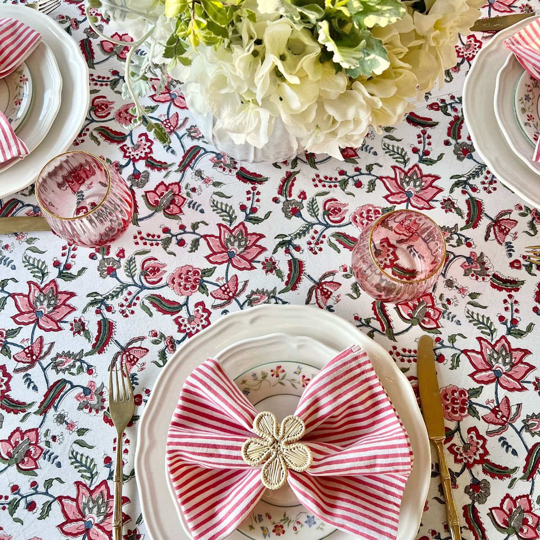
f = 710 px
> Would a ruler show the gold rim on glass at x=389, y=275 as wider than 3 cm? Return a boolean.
True
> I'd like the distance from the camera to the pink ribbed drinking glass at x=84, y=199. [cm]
Approximately 71.7 cm
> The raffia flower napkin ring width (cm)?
Approximately 6.3 cm
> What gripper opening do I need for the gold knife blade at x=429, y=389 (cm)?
Approximately 1.7 cm
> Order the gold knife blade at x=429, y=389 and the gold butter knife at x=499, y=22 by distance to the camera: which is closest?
The gold knife blade
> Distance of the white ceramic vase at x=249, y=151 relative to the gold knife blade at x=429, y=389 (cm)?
Approximately 28.7 cm
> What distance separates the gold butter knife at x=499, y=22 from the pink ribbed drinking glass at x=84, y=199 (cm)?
Approximately 50.0 cm
